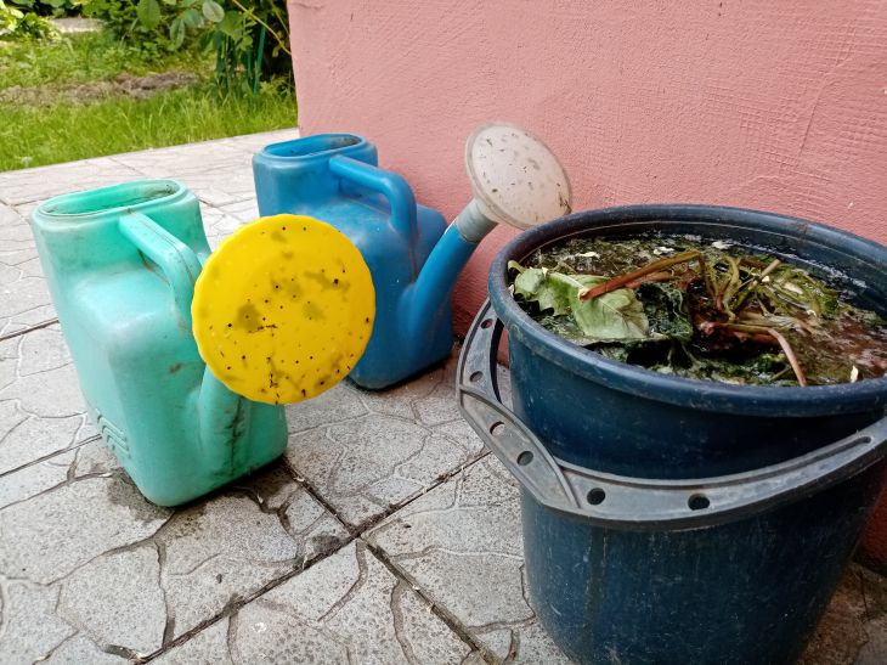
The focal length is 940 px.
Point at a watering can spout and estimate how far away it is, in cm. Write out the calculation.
Position in the image: (496, 201)
Edge pixels: (408, 330), (540, 140)
Span in the image = sqrt((540 - 408)^2 + (330 - 140)^2) = 231 px
Real span: about 24.5 cm
Depth = focal length * real span / span in the image = 940 * 24.5 / 231 = 99.7 cm
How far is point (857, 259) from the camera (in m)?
0.777
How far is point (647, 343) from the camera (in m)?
0.731
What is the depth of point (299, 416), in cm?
125.1
